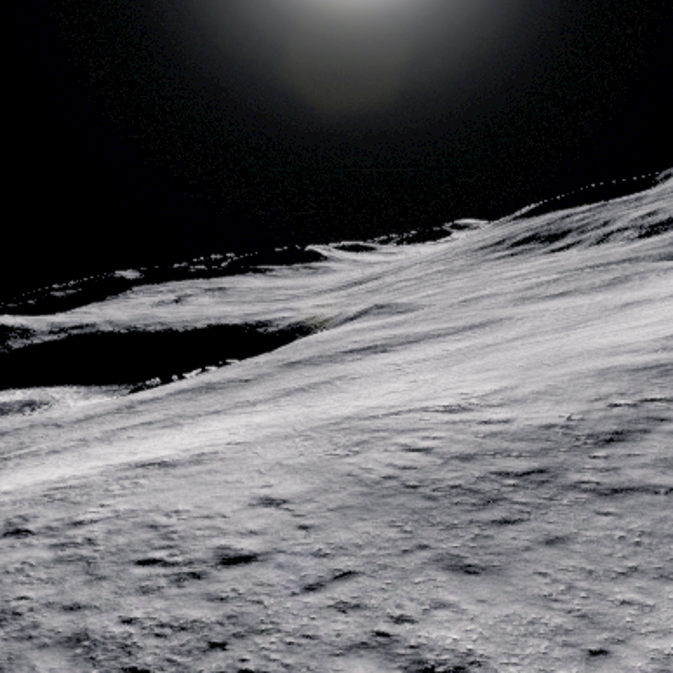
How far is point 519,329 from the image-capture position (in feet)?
159

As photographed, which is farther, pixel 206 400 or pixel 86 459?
pixel 206 400

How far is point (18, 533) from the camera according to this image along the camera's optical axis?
15557 mm

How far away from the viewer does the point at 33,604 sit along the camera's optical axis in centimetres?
1091

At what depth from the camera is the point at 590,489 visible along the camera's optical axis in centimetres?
1208

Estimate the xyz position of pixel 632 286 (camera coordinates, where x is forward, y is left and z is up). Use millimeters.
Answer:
(63753, -31861, 4801)

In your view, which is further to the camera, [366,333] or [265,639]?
[366,333]

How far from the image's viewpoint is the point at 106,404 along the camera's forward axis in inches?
2319

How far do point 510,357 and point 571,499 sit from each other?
20.6 metres

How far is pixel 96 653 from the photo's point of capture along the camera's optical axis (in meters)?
8.90

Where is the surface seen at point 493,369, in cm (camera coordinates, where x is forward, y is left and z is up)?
(2828, -774, -187)

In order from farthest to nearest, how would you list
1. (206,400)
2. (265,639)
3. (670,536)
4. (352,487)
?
(206,400) → (352,487) → (670,536) → (265,639)

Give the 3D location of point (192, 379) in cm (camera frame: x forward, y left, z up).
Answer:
(6427, 1700, -545)

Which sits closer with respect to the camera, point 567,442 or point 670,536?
point 670,536

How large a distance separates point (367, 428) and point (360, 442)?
6.05 feet

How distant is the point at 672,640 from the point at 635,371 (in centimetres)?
1519

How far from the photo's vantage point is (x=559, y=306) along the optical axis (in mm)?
60036

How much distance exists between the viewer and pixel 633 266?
8234 centimetres

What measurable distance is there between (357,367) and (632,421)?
3309 centimetres

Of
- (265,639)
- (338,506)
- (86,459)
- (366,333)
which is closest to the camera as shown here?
(265,639)

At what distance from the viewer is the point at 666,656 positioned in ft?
22.9

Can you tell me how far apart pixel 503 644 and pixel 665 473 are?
667 cm

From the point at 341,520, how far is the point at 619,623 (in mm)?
6297
